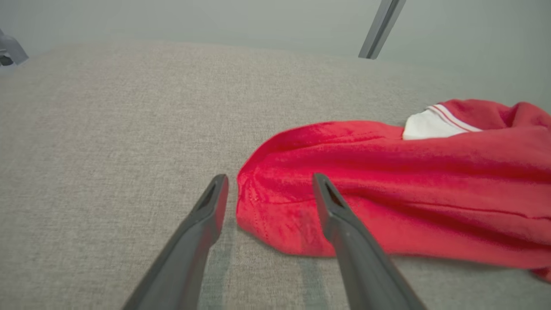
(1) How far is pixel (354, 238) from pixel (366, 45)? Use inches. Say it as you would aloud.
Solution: Twenty-seven inches.
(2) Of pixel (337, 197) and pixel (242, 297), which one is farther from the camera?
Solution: Pixel (242, 297).
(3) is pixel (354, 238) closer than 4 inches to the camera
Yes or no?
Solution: Yes.
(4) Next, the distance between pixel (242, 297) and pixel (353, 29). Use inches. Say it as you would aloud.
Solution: Twenty-six inches.
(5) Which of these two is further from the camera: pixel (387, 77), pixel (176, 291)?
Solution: Pixel (387, 77).
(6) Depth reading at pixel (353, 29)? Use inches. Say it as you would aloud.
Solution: Twenty-two inches.
